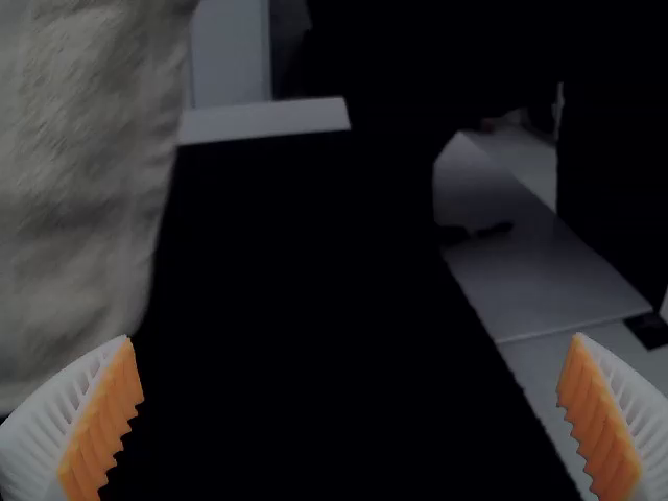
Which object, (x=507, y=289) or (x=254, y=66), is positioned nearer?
(x=507, y=289)

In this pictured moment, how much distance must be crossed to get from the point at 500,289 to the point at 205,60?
3.19 metres

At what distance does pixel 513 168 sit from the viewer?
3.04 m

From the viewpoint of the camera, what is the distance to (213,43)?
10.600 ft

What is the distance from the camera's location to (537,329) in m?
0.47

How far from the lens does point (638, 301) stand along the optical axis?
1.639ft

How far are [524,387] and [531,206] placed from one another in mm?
344

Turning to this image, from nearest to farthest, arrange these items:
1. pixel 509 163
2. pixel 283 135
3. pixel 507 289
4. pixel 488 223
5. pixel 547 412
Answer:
pixel 547 412
pixel 507 289
pixel 488 223
pixel 283 135
pixel 509 163

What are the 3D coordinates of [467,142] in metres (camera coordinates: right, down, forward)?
(0.204, -0.193, 0.905)

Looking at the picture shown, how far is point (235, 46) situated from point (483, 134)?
65.87 inches

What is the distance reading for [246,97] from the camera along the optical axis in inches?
136.64

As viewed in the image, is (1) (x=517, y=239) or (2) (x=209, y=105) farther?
(2) (x=209, y=105)

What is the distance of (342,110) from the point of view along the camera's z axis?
1.06m

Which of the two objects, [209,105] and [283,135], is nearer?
[283,135]

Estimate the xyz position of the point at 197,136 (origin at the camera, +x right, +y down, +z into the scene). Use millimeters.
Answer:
(-243, -212, 933)

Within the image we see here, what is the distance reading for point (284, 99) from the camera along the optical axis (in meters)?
4.03

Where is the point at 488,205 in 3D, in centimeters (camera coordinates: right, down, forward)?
(18.1, -6.9, 68.9)

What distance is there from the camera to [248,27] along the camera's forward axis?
3214 millimetres

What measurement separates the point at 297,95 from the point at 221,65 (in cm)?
83.6

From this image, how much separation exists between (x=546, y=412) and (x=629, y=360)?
10.7 cm

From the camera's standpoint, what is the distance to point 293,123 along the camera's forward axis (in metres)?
0.98

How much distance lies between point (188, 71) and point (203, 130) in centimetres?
261.9

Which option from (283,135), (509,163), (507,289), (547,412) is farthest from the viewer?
(509,163)
